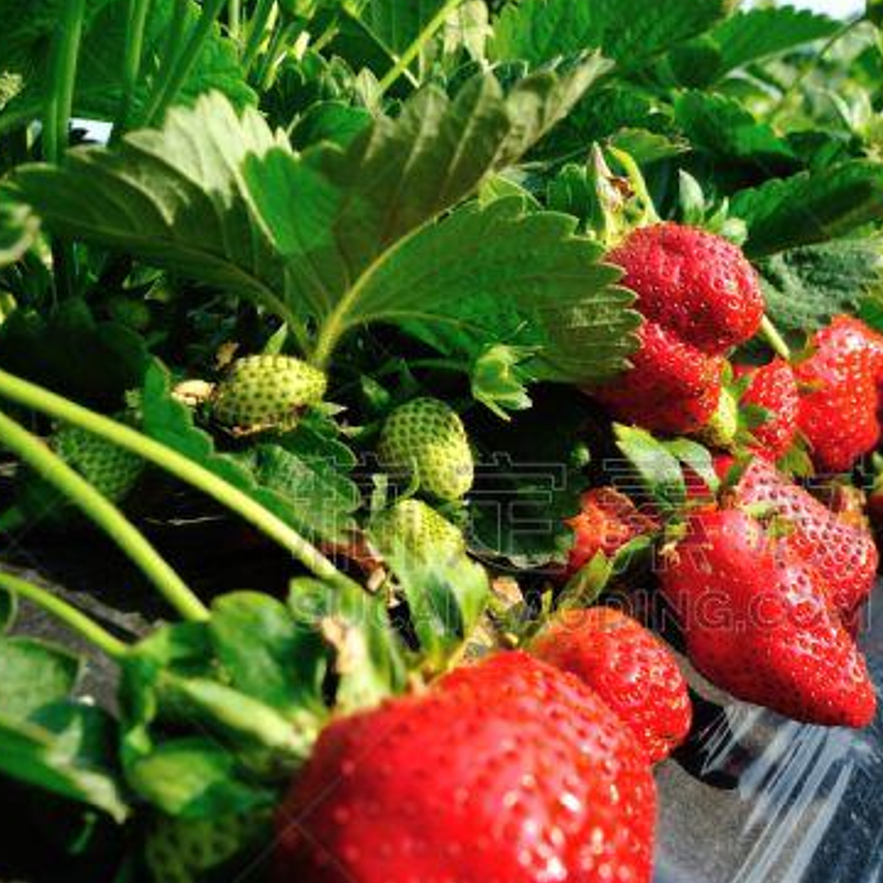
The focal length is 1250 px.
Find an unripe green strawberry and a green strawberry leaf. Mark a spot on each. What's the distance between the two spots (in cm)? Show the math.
Unripe green strawberry: pixel (212, 871), depth ≈ 15.0 cm
Green strawberry leaf: pixel (398, 190), depth ≈ 17.5 cm
Difference in the image plane ≈ 9.1 cm
Depth difference = 17.5 - 15.0 = 2.5 cm
Straight-line distance = sqrt(difference in the image plane^2 + depth difference^2) = sqrt(9.1^2 + 2.5^2) = 9.4 cm
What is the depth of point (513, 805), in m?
0.14
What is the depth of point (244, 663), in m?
0.15
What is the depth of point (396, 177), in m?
0.17
